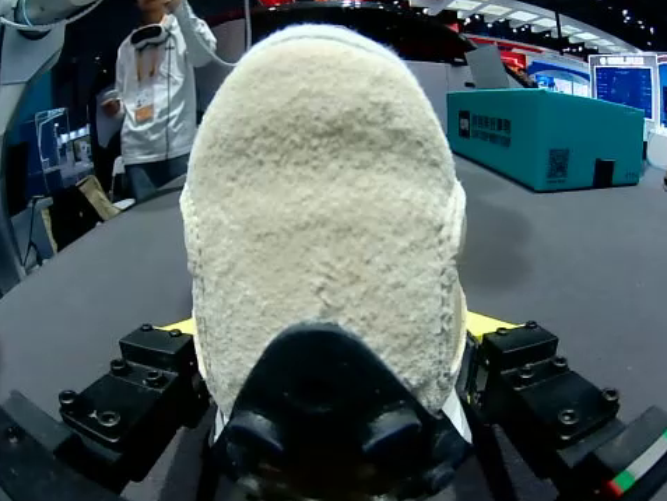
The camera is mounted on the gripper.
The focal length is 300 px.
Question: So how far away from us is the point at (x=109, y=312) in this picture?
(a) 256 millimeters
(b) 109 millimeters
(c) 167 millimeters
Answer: (c)

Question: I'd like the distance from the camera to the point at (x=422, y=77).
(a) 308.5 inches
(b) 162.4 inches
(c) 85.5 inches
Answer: (c)

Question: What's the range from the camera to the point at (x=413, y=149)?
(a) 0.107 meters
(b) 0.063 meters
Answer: (b)

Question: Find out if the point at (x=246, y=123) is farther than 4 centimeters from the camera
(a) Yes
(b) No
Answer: (a)

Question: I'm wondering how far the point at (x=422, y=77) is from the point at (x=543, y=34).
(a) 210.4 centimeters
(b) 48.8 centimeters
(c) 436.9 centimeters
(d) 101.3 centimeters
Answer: (c)

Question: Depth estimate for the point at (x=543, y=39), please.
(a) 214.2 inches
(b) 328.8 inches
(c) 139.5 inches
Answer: (c)

